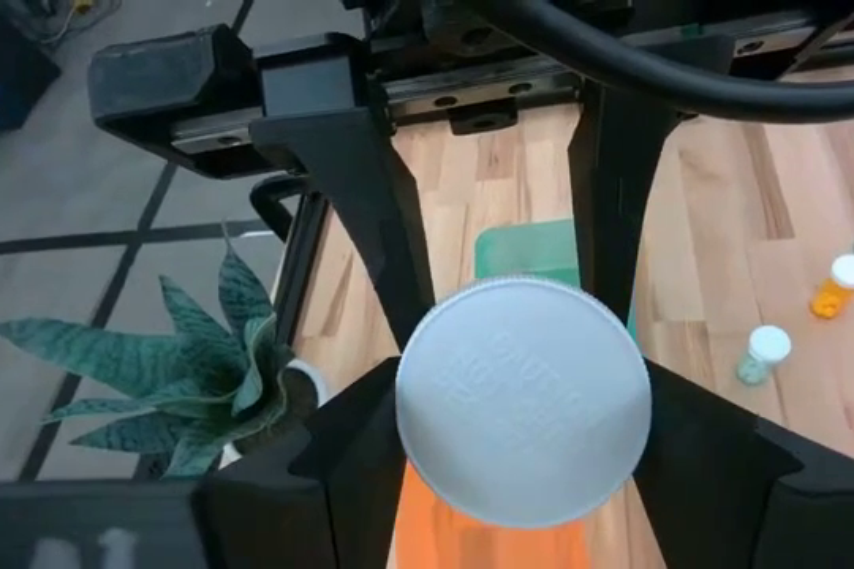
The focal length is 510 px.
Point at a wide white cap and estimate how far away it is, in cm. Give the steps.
Position in the image: (524, 389)
Edges: (397, 402), (650, 402)
Apparent size = 650 - 397 = 253 px
True size: about 4.4 cm
Distance = focal length * true size / apparent size = 510 * 4.4 / 253 = 8.9 cm
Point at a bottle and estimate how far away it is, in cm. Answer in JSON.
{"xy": [850, 278], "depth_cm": 37.5}
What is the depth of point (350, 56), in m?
0.115
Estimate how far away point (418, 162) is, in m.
0.634
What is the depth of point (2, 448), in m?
1.692
